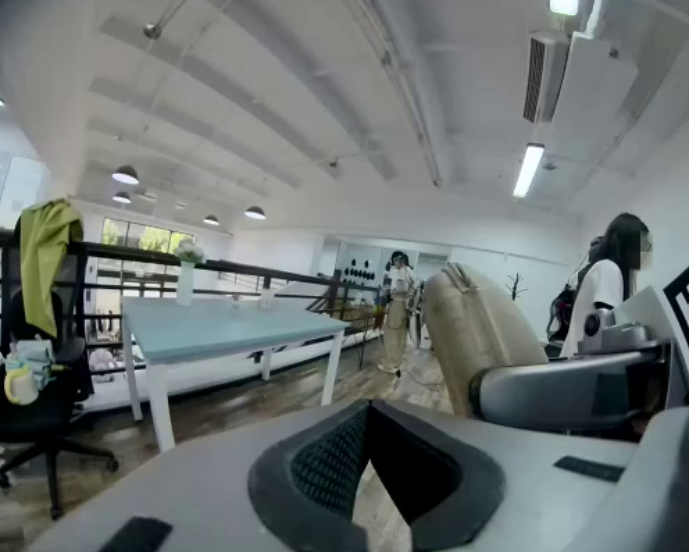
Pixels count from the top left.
Which one is less deep in the scene, the surface at (509,182) or the surface at (417,321)?
Answer: the surface at (417,321)
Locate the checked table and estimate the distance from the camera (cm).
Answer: I can't spot any checked table.
Find a light blue table and give the pixel.
Answer: (221,330)
